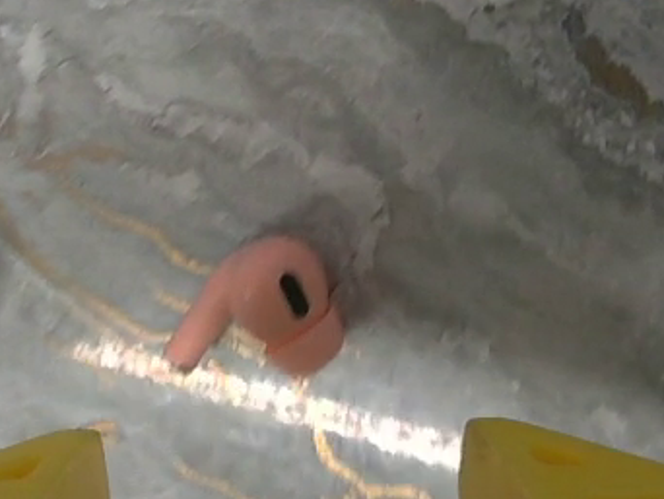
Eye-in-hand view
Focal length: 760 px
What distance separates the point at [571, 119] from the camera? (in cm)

About 10.6 cm

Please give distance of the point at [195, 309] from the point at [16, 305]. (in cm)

About 4.1 cm

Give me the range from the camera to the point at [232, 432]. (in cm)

About 13.4 cm

